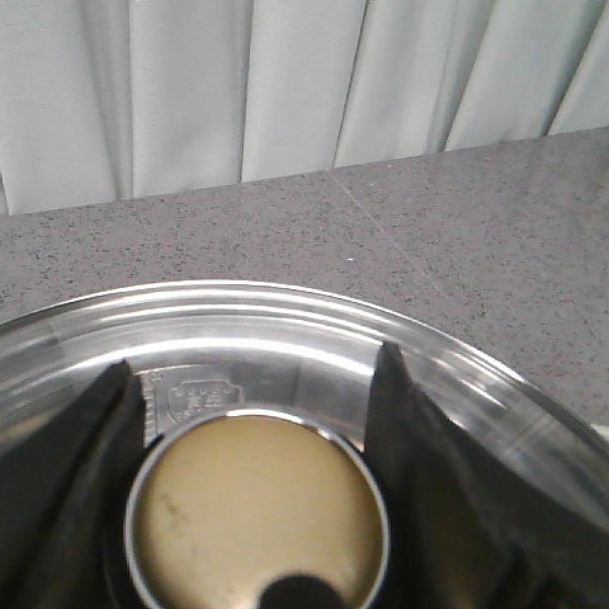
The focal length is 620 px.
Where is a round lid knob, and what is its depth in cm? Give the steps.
Pixel: (255, 506)
Edges: (126, 507), (386, 507)
Span in the image = 386 − 126 = 260 px
True span ≈ 4.0 cm
Depth = focal length × true span / span in the image = 620 × 4.0 / 260 = 9.5 cm
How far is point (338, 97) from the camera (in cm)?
52.9
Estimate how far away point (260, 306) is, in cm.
21.8
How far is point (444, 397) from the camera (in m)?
0.20
